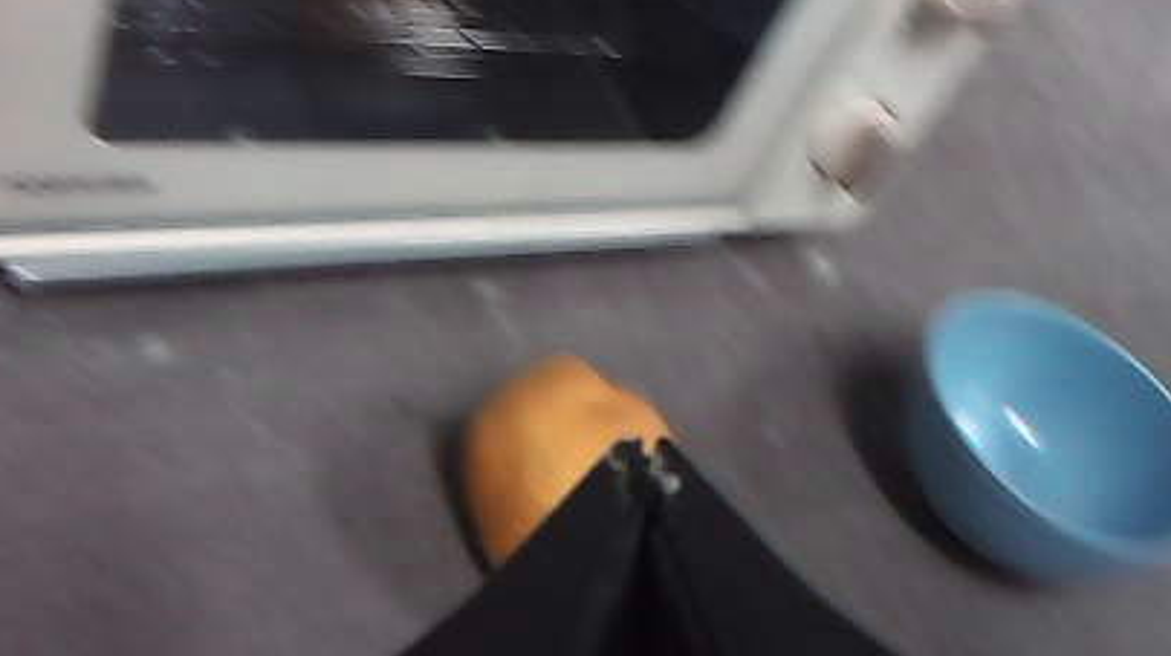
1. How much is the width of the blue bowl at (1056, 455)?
11.4 centimetres
